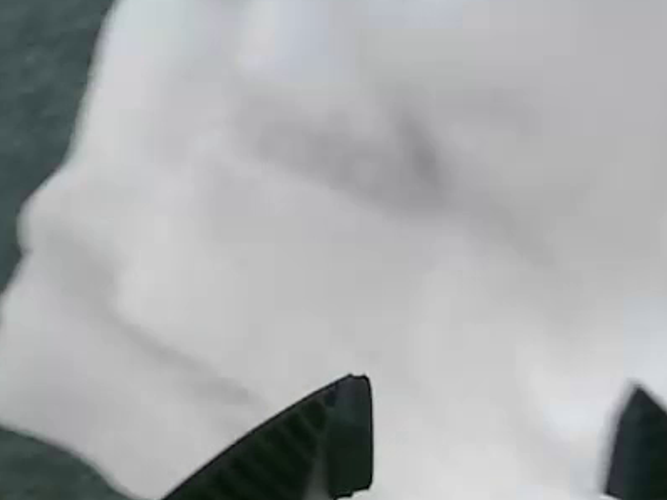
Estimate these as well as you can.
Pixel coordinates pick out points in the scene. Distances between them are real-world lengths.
est. distance point (537, 113) to point (625, 101) - 1.3 inches
depth to the white shirt @ (394, 170) - 8.8 inches
camera-to-point (287, 467) distance - 4.2 inches
distance camera to point (253, 135) - 8.4 inches
point (217, 472) camera depth - 4.1 inches
